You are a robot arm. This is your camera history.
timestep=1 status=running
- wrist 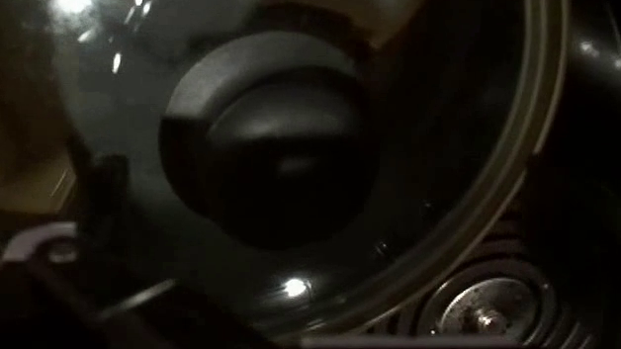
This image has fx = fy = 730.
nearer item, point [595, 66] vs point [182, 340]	point [182, 340]
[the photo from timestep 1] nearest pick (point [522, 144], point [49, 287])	point [49, 287]
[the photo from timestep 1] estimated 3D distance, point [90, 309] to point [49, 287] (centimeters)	1.0
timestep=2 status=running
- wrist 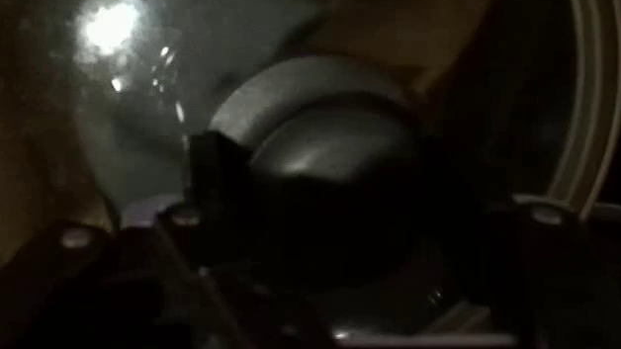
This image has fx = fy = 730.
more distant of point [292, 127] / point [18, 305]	point [292, 127]
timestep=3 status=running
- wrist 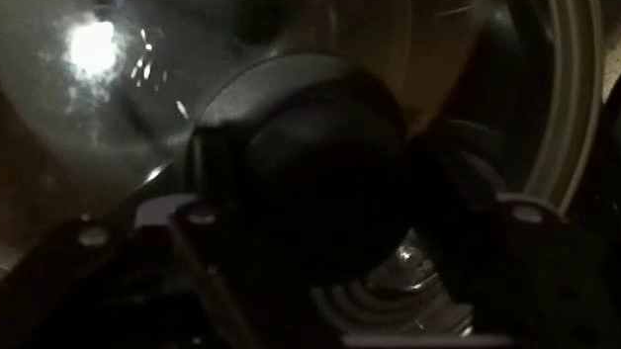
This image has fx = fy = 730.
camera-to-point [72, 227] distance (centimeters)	11.4
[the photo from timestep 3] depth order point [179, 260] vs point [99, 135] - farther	point [99, 135]
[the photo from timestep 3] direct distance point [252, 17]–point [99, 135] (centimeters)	5.3
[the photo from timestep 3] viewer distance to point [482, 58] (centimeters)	21.8
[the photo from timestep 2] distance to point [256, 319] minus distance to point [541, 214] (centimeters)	-4.4
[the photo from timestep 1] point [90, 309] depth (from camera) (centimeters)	9.8
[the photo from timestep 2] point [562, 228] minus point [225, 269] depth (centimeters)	2.9
